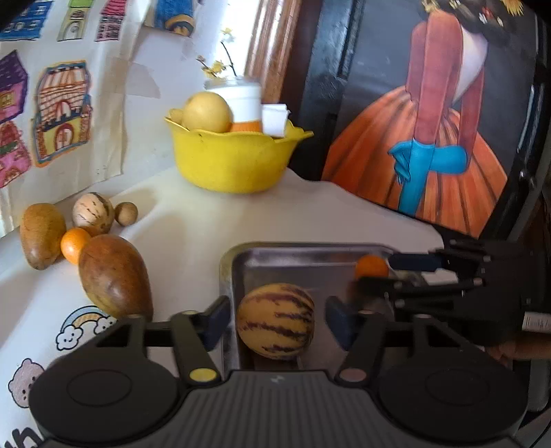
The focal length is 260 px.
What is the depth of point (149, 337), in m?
0.084
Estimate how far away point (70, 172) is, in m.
0.206
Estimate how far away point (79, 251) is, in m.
0.172
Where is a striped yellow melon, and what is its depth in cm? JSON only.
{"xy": [276, 321], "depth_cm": 14.0}
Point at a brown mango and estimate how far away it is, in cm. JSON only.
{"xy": [114, 276], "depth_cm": 13.7}
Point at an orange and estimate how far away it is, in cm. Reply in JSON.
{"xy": [372, 267], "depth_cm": 22.5}
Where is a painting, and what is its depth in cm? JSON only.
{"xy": [441, 131], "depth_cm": 54.9}
